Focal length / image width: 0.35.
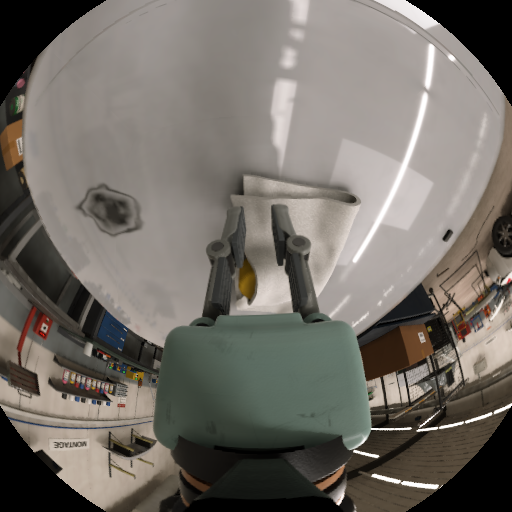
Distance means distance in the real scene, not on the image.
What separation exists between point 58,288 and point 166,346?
2.664 meters

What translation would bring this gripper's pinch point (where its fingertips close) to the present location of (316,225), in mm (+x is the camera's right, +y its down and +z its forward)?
(59, -10, 36)

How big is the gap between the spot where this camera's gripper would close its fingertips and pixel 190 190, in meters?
0.077

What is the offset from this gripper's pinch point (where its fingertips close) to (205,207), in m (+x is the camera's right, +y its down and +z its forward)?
(-0.052, -0.027, 0.032)

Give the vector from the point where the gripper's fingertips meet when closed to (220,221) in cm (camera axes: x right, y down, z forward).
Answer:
(-3.8, -1.5, 4.4)

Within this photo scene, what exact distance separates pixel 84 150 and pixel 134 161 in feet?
0.243

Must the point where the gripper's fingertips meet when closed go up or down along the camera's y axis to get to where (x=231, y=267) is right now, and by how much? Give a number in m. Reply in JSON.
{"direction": "down", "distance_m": 0.028}

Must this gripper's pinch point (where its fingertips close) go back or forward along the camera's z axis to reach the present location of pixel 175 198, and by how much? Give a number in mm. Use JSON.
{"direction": "forward", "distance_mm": 23}

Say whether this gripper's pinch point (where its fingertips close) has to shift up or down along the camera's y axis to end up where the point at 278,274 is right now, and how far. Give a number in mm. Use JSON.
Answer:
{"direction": "down", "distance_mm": 40}

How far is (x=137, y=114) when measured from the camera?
0.093 m

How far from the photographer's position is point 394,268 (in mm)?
238

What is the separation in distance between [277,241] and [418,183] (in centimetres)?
18.9

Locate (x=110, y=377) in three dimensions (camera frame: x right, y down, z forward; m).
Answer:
(-2.598, 2.169, 1.892)

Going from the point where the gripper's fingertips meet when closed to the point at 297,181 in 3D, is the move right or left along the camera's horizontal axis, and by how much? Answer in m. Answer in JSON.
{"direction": "right", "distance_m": 0.035}

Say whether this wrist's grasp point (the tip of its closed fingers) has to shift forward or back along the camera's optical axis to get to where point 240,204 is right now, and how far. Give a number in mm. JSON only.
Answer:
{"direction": "forward", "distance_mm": 18}

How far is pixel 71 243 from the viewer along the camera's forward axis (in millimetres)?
192

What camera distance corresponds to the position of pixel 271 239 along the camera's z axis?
0.606ft

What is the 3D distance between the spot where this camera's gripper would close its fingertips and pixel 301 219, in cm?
5.5

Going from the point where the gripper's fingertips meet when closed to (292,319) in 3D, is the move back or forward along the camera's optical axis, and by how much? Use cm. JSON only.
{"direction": "back", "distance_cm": 7.4}

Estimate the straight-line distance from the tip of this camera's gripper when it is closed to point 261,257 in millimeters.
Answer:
53
